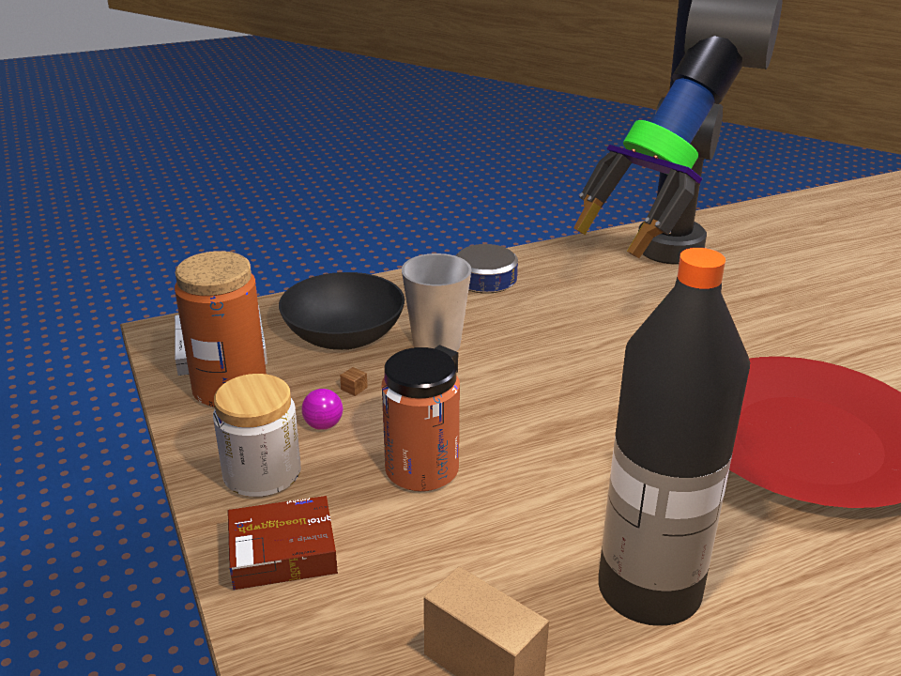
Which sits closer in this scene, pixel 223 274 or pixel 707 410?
pixel 707 410

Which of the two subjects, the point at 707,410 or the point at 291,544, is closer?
the point at 707,410

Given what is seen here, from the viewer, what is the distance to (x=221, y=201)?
320.6 cm

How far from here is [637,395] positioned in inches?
26.27

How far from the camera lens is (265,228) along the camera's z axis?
3021 mm

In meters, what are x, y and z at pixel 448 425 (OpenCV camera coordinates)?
(-0.002, 0.081, 0.865)

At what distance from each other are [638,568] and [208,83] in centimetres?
410.1

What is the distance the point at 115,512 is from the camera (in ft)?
6.163

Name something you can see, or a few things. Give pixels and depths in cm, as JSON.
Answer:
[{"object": "bowl", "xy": [342, 309], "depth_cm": 118.0}, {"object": "can", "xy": [490, 268], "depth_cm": 122.2}]

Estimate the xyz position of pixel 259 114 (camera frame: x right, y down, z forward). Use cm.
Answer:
(-81.5, -95.5, 400.1)

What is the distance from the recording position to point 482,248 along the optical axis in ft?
4.170

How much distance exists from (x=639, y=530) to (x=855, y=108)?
3.403 metres

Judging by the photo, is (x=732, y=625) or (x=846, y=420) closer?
(x=732, y=625)

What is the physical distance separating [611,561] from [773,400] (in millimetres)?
365

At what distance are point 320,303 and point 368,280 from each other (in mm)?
67

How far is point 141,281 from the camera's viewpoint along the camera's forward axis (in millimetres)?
2712

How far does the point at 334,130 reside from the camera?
3821 millimetres

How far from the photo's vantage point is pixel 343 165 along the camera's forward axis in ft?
11.461
